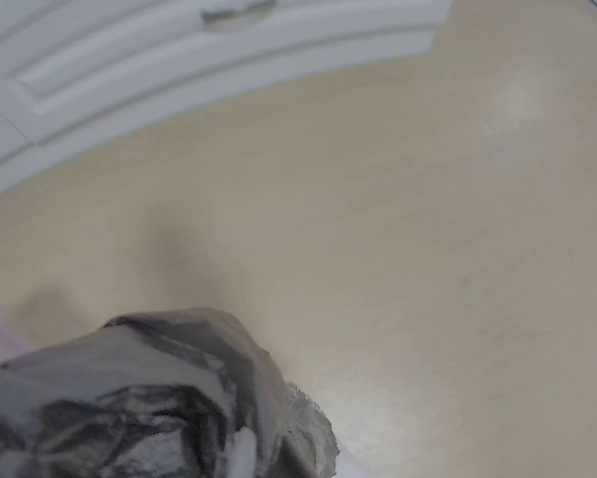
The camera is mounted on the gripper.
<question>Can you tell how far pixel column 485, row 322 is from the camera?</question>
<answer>15 inches</answer>
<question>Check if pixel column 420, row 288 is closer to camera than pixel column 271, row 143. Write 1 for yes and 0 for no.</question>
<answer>1</answer>
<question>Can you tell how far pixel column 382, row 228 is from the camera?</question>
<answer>16 inches</answer>
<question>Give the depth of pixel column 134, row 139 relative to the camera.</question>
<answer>18 inches</answer>
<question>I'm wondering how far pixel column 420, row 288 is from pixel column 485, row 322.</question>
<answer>4 inches</answer>
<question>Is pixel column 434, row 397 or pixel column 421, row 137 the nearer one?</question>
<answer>pixel column 434, row 397</answer>
